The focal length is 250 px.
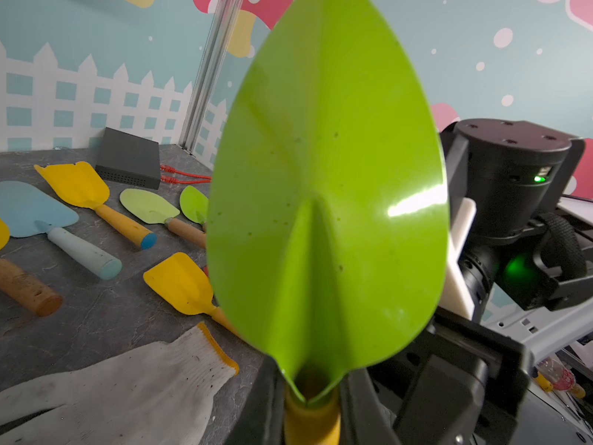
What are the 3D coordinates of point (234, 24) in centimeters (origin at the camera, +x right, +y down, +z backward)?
(-16.1, -48.5, -64.4)

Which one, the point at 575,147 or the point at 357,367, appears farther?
the point at 575,147

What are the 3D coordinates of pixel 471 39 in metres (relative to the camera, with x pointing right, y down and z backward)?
(0.352, -0.343, -0.470)

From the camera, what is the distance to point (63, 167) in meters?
0.411

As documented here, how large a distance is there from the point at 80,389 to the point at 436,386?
29.7 centimetres

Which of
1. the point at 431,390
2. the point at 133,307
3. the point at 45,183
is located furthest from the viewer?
the point at 45,183

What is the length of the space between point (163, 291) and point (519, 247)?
0.376 meters

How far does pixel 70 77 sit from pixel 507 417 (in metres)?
0.686

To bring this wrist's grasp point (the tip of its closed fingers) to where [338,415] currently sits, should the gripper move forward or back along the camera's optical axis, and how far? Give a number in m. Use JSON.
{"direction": "back", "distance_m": 0.034}

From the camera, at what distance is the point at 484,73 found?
47.8cm

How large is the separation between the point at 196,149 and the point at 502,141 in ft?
2.685

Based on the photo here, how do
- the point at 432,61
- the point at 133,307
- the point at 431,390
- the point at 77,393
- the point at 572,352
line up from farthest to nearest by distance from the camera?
the point at 572,352, the point at 432,61, the point at 133,307, the point at 77,393, the point at 431,390

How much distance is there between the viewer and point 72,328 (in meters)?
0.277

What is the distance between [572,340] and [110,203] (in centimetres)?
68.9

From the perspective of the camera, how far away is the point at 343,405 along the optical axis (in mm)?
62

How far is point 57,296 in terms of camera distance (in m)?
0.264

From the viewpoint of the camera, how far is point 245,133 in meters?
0.071

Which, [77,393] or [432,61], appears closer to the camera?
[77,393]

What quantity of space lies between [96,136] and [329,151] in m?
0.684

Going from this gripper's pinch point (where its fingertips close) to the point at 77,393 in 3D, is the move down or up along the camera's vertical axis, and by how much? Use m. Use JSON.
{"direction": "down", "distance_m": 0.094}

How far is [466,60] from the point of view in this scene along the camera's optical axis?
483 millimetres

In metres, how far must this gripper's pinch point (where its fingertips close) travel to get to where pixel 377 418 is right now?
0.044

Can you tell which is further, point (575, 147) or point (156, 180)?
point (156, 180)

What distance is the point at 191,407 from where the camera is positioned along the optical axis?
261 mm

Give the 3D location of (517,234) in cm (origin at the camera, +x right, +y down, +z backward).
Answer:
(13.0, 0.7, -14.0)

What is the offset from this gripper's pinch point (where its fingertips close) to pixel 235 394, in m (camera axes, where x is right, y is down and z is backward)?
(-0.075, 0.138, -0.202)

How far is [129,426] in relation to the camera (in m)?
0.233
